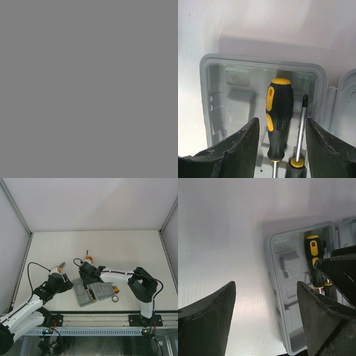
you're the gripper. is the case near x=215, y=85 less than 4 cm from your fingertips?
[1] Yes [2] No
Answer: 2
